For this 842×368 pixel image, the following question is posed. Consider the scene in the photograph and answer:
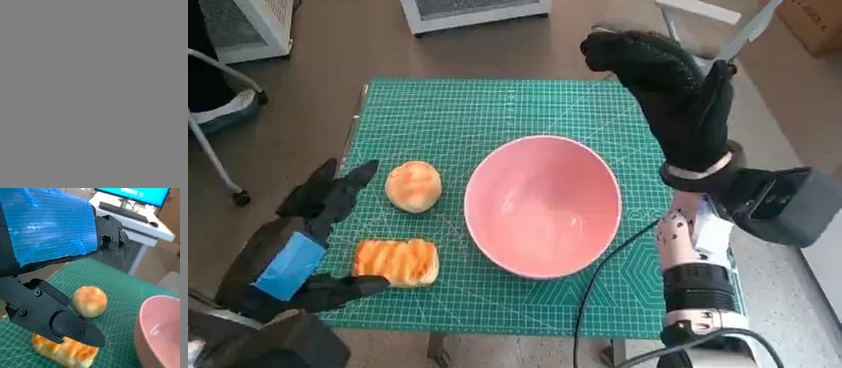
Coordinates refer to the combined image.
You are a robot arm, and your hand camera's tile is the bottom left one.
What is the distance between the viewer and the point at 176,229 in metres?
3.46

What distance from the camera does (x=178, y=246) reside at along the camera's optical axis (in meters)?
3.41

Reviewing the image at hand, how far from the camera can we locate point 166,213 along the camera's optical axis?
345.8cm

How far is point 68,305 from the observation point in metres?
0.34

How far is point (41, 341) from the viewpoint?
9.13 inches

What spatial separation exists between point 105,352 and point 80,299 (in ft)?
0.37

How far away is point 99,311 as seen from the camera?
12.54 inches

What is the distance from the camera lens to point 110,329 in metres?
0.32

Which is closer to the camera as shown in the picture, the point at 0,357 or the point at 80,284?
the point at 0,357

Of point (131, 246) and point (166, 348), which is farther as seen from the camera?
point (131, 246)

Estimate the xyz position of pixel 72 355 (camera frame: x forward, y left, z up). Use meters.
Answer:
(0.217, 0.026, -0.114)

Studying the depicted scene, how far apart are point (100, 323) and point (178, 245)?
155.42 inches

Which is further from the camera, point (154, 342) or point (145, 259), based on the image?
point (145, 259)

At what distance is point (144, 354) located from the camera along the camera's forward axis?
0.704 ft

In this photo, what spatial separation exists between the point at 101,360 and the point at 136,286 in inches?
11.28

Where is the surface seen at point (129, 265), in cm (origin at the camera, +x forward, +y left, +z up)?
(158.6, -43.3, 13.7)

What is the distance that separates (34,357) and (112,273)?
349mm
